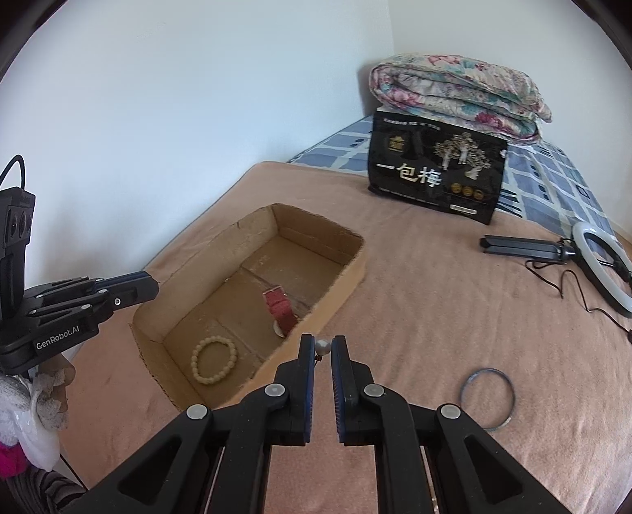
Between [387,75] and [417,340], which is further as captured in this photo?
[387,75]

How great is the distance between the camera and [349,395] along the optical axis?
2.91 inches

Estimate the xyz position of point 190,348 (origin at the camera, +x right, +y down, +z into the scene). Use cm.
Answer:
(-15.5, 11.0, 26.4)

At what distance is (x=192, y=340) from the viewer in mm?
272

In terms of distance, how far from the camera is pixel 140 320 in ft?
0.803

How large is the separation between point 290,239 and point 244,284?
0.099 meters

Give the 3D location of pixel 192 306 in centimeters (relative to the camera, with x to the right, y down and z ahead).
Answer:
(-16.8, 6.5, 30.5)

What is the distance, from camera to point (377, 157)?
40.0cm

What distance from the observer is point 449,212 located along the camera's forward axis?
386 millimetres

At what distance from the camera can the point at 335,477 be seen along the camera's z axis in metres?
0.155

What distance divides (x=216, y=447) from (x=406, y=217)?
0.402 metres

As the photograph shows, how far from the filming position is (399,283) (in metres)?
0.302

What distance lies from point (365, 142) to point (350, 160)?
0.550ft

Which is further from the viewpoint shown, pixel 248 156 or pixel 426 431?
pixel 248 156

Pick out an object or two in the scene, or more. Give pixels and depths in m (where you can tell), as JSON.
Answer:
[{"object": "folded floral quilt", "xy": [458, 94], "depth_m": 0.688}, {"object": "red-strap watch", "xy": [280, 310], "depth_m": 0.230}, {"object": "cream bead bracelet", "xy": [214, 359]}, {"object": "open cardboard box", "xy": [349, 273], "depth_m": 0.257}, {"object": "black snack bag", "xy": [436, 171], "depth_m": 0.365}, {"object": "metal bangle", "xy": [487, 400]}]

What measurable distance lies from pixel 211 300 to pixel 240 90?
1.543ft

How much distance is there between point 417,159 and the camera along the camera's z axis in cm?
37.2

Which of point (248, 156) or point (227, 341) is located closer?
point (227, 341)
